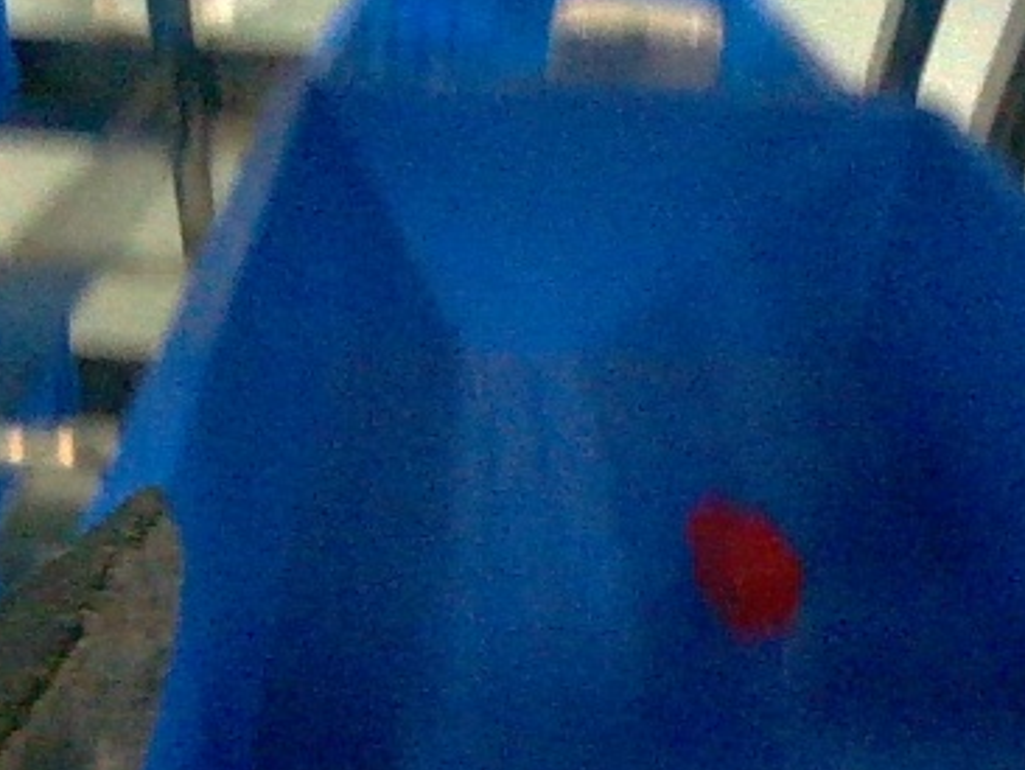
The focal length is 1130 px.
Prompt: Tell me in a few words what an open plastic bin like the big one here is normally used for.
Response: Holding or carrying loose items

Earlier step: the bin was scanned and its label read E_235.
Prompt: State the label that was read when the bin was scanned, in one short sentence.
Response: The bin's label read E_235.

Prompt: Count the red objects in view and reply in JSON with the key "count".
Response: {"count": 1}

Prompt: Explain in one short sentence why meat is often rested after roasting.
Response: Resting helps the meat keep its juices when it is cut.

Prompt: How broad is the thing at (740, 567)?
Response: Best guess: 4.6 cm.

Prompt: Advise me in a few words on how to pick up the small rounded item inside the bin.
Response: Grip it gently from both sides

